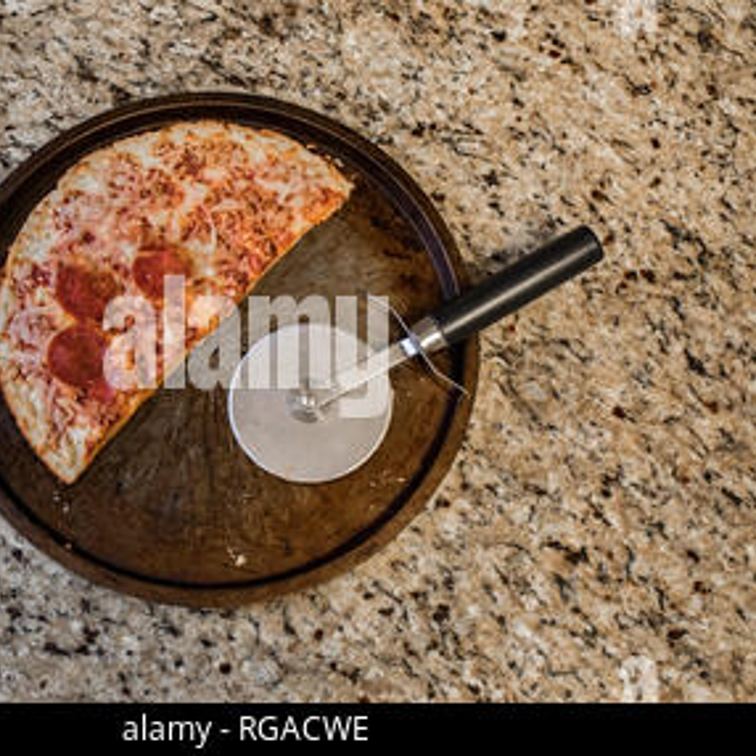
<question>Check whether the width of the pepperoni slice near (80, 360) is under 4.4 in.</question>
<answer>yes</answer>
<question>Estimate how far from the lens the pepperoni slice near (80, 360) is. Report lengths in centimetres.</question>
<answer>79.7 cm</answer>
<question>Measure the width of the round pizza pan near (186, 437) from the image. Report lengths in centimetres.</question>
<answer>33.3 cm</answer>
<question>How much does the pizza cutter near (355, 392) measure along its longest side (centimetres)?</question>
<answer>26.6 cm</answer>
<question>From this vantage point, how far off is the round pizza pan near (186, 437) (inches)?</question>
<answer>31.9 in</answer>
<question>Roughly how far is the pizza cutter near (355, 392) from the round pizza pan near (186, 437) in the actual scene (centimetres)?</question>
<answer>11.3 cm</answer>
